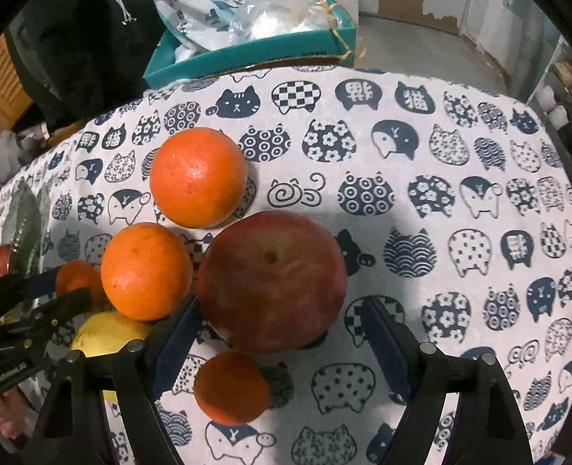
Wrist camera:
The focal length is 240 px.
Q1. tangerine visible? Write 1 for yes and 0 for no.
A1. 1

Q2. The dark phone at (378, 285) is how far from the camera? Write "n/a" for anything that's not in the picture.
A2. n/a

